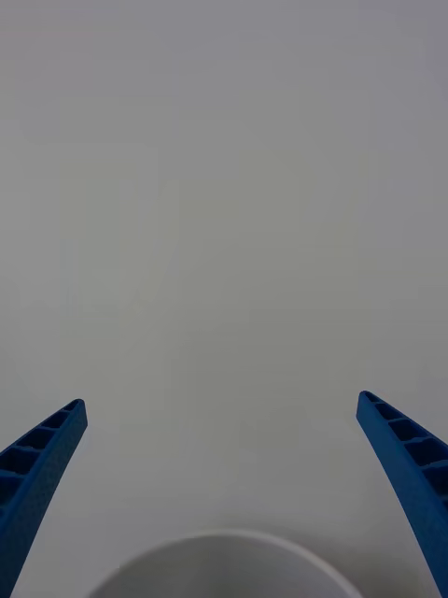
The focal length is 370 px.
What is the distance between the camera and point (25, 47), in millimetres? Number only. 386
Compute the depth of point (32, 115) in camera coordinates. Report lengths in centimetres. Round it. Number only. 38
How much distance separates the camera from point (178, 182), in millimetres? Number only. 309
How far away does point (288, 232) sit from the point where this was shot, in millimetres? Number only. 271
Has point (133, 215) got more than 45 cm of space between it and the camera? No.
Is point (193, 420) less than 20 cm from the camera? No.
